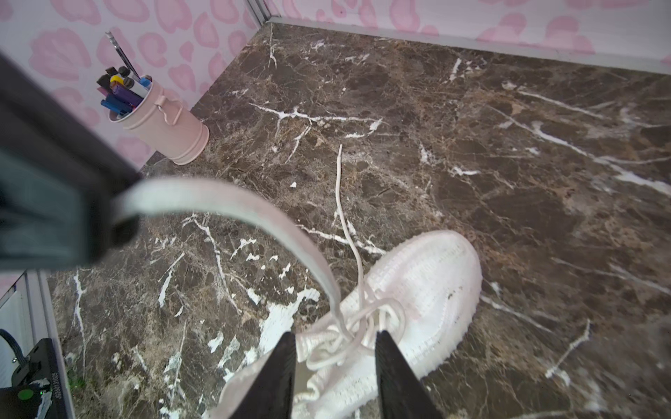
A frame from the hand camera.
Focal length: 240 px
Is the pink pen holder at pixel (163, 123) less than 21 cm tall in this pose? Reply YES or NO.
YES.
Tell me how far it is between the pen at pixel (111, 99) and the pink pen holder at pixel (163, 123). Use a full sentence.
As the crow flies, the pen at pixel (111, 99) to the pink pen holder at pixel (163, 123) is 6.5 cm.
